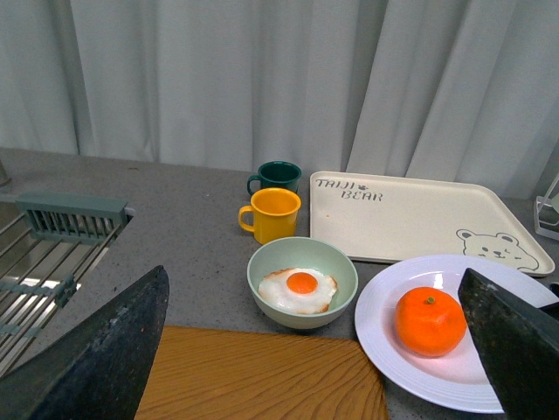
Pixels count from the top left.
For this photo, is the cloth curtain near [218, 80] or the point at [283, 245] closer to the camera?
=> The point at [283, 245], I think.
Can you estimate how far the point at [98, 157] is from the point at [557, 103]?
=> The distance is about 0.931 metres.
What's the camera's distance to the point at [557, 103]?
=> That's 0.618 metres.
